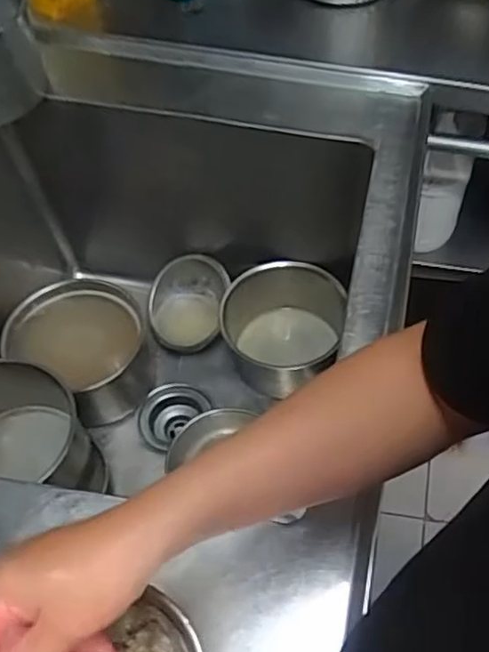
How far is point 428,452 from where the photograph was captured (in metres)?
0.42

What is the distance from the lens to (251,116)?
864mm

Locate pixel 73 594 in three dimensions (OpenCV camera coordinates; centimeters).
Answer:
(-9.1, 14.6, 33.7)

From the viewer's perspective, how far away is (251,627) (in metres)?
0.50

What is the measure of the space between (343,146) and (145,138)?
0.902 ft

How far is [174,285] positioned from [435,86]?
19.38 inches

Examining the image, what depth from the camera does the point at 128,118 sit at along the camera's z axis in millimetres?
907

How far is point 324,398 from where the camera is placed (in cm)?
39.9

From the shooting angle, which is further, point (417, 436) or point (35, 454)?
point (35, 454)

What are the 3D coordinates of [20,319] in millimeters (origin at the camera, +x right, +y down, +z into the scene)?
(-321, 2, 995)

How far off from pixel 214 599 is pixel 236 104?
62.9cm

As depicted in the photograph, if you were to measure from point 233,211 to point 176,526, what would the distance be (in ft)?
2.40

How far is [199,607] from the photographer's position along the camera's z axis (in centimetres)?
51.4

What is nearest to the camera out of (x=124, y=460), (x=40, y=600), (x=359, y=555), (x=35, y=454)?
(x=40, y=600)

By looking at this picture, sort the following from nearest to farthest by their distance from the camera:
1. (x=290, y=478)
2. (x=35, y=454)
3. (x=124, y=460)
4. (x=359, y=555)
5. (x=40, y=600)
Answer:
(x=40, y=600) < (x=290, y=478) < (x=359, y=555) < (x=35, y=454) < (x=124, y=460)

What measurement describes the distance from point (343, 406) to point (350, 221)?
0.62m

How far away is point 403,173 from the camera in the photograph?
780mm

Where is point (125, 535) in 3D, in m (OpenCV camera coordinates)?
(-0.065, 0.120, 0.353)

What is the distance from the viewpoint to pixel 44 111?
36.62 inches

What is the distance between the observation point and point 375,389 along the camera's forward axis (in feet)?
1.31

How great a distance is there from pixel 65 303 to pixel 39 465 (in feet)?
0.84

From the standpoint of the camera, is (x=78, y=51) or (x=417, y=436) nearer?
(x=417, y=436)

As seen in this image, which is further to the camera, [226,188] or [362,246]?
[226,188]
